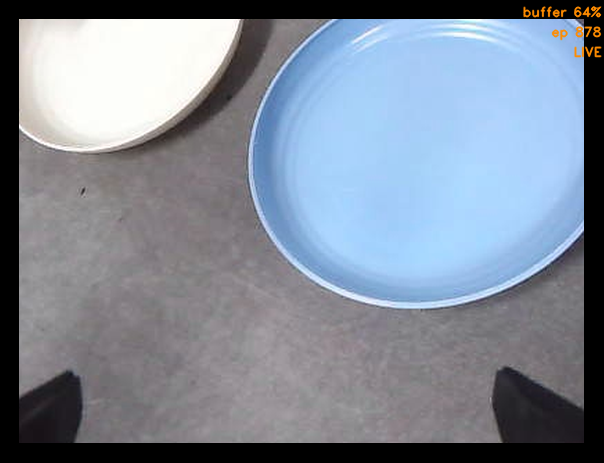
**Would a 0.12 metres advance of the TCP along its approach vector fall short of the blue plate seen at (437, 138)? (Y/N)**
Y.

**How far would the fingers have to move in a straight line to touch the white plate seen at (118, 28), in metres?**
0.418

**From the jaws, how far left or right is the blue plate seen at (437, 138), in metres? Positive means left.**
-0.086

